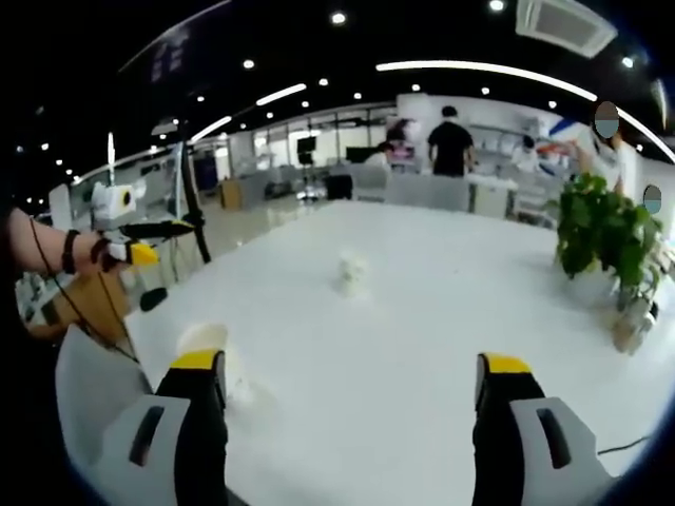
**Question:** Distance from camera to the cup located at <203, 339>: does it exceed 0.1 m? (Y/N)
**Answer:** Y.

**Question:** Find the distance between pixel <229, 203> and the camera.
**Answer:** 4.94 m.

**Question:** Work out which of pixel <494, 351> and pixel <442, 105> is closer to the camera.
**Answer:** Pixel <494, 351>.

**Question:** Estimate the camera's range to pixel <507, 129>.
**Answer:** 3.23 m.

